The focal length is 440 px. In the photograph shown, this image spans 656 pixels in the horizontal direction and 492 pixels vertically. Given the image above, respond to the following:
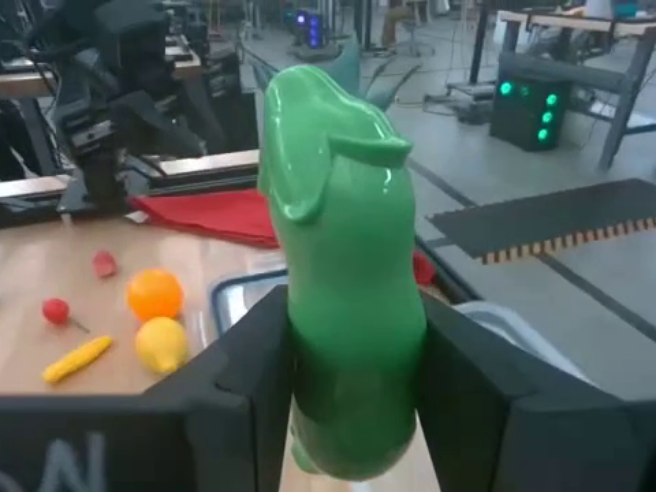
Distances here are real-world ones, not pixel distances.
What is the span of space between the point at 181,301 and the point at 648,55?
3.052 metres

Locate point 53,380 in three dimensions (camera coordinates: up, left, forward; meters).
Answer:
(-0.116, 0.235, 0.368)

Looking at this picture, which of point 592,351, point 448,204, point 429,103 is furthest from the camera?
point 429,103

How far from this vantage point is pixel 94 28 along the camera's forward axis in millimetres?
397

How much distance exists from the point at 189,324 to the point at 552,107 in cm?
319.3

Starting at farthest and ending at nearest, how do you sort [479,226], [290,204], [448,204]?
[448,204], [479,226], [290,204]

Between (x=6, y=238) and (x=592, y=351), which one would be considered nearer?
(x=6, y=238)

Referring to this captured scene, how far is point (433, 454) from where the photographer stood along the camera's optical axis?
0.287 ft

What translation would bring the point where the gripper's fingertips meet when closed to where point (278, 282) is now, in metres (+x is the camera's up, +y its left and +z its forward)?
(-0.022, 0.061, 0.378)

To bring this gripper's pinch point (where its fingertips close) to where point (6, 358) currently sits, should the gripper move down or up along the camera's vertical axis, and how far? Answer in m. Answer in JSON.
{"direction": "down", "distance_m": 0.087}

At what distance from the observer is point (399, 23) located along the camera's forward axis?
472.7cm

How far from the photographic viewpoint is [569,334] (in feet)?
5.287

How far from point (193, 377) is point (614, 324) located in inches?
75.53

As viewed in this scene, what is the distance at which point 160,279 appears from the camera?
0.431 meters

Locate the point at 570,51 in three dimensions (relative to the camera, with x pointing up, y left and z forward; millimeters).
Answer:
(1376, -1710, 3196)

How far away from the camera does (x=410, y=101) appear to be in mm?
4216

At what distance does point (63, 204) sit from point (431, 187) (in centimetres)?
227.1

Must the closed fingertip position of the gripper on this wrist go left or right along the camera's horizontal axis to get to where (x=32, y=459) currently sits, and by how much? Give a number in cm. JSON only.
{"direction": "left", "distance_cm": 2.9}

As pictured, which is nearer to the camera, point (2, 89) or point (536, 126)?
point (2, 89)

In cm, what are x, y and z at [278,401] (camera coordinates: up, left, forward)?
(-2.8, 0.9, 8.0)

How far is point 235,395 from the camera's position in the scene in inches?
2.32

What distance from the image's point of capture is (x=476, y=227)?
2.233 metres

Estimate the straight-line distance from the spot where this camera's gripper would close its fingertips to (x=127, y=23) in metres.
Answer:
0.388

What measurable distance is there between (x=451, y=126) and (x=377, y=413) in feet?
12.570

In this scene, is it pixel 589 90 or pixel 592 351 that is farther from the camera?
pixel 589 90

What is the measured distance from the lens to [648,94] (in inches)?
132.58

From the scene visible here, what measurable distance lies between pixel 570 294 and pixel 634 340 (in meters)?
0.282
